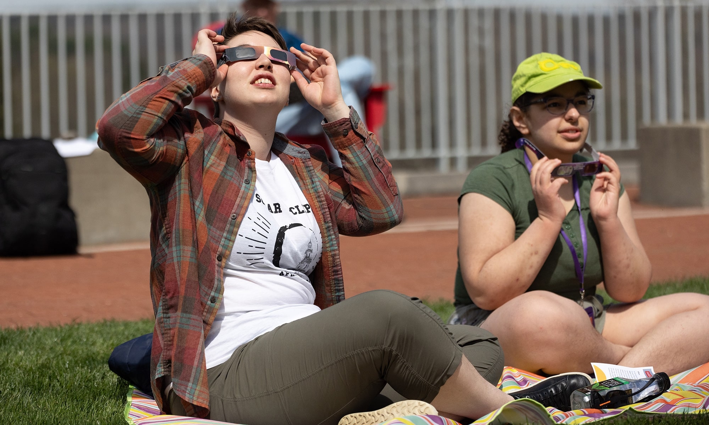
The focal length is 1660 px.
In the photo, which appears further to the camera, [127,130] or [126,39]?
[126,39]

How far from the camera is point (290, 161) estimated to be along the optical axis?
5.75 metres

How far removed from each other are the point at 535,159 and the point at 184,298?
101 inches

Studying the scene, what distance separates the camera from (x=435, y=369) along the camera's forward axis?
4852 mm

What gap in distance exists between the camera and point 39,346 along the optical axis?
7801 mm

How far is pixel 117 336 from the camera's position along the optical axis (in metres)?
8.30

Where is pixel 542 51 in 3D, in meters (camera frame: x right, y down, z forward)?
(2.65, -2.28, 23.45)

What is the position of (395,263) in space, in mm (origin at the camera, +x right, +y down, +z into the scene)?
(324, 406, 13266)

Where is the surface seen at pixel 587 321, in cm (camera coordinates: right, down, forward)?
(89, 42, 636)

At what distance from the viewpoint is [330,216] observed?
5.68 m

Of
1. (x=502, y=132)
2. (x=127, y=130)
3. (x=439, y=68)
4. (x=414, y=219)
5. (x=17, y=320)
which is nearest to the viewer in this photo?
(x=127, y=130)

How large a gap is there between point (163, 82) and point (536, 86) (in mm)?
2302

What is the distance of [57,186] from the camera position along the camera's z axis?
1327cm

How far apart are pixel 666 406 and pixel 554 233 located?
1050 mm

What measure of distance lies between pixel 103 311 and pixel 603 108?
16646 mm

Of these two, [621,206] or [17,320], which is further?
[17,320]

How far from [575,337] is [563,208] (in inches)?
20.6

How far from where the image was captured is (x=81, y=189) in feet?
50.0

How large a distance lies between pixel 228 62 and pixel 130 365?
4.05 ft

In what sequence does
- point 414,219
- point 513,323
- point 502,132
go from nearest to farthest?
point 513,323 < point 502,132 < point 414,219

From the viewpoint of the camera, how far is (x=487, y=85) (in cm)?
2314

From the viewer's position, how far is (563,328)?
6.19m

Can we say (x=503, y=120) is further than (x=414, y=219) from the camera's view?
No
